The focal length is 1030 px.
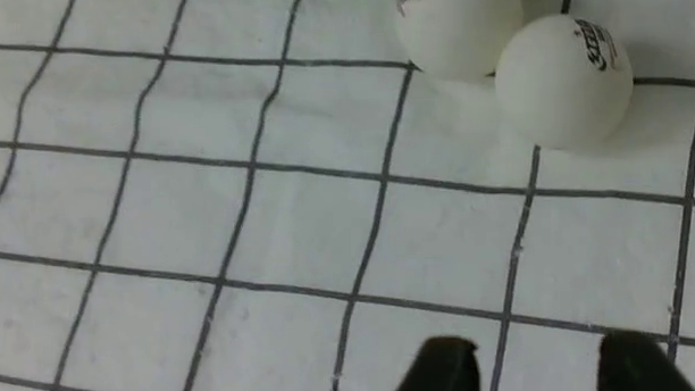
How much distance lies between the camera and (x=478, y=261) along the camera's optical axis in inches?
11.51

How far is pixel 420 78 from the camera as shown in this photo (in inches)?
12.53

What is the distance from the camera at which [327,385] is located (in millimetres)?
298

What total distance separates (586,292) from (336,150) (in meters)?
0.091

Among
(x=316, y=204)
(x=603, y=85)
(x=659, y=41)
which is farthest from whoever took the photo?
(x=316, y=204)

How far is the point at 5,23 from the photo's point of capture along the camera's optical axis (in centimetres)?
39.1

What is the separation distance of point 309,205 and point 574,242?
8.3cm

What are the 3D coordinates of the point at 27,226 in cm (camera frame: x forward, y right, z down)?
(35.7, -10.3, 1.0)

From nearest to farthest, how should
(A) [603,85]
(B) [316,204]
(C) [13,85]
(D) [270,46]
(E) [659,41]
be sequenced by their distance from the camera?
(A) [603,85] < (E) [659,41] < (B) [316,204] < (D) [270,46] < (C) [13,85]

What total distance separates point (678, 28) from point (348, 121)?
105 millimetres

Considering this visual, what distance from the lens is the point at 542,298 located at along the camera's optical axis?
0.282 metres

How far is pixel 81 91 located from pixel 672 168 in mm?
203

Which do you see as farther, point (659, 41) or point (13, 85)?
point (13, 85)

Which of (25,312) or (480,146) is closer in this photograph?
(480,146)

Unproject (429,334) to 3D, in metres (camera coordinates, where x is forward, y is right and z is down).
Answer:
(0.291, 0.023, 0.039)

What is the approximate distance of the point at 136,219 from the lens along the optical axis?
34.2cm

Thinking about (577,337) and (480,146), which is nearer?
(577,337)

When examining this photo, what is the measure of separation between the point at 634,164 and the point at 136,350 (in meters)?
0.159

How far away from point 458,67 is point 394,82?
1.12 inches

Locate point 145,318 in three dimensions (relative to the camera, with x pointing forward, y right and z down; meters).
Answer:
(0.329, -0.060, 0.037)

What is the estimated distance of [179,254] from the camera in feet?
1.087

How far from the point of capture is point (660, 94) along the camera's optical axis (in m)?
0.286

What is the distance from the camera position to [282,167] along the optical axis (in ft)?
1.073
